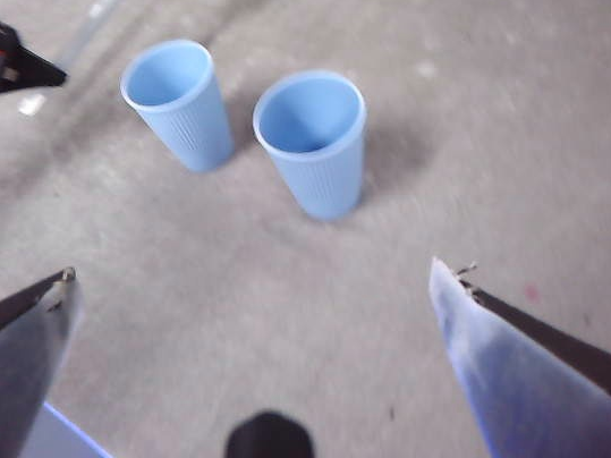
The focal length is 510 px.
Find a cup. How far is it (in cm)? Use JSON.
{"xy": [170, 88], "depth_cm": 48.1}
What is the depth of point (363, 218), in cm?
43.9
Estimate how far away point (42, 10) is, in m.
0.759
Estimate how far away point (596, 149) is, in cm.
41.8
